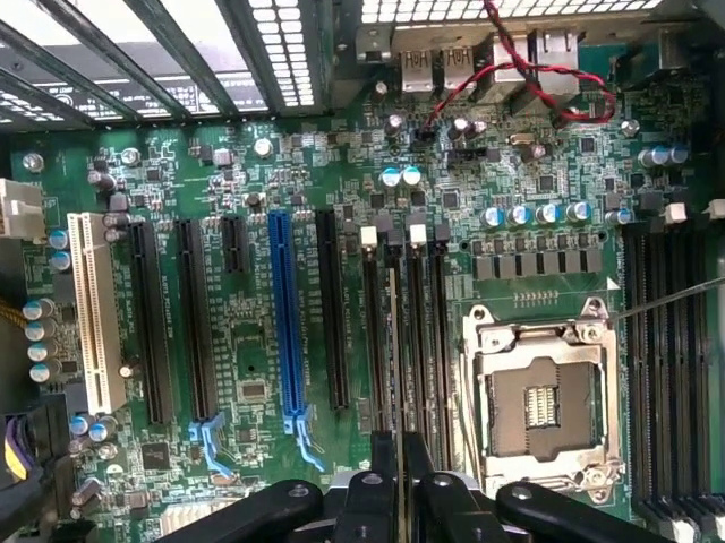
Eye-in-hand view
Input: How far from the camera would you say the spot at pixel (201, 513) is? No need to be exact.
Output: 0.20 meters from the camera.
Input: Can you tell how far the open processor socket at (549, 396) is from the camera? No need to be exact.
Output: Around 0.21 meters.
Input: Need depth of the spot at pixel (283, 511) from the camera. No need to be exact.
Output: Roughly 0.09 meters.
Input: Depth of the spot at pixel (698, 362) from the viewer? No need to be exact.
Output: Its depth is about 0.21 meters.
